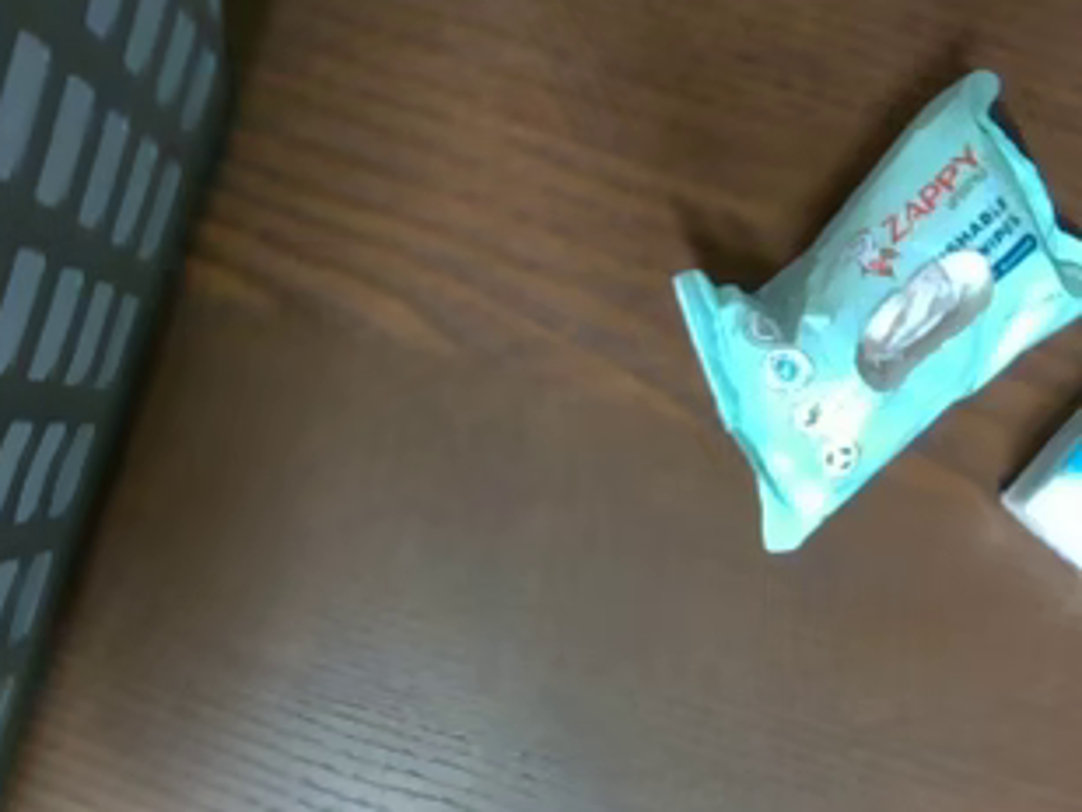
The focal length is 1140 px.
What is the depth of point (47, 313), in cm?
26.3
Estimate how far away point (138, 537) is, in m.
0.353
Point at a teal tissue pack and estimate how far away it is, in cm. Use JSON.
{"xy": [947, 274], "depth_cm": 29.8}
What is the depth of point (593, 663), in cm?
34.5
